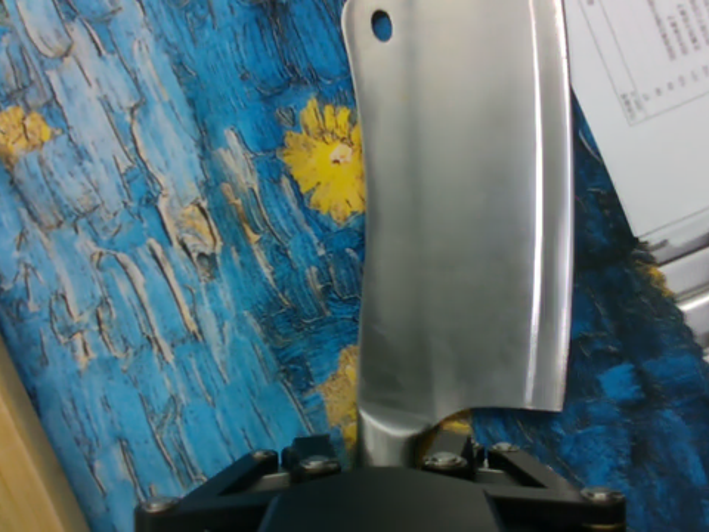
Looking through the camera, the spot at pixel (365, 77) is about 26 centimetres away.
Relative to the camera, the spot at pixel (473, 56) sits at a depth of 25 centimetres.
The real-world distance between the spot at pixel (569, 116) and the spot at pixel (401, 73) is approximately 7 centimetres.
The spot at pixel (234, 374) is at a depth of 26 centimetres.
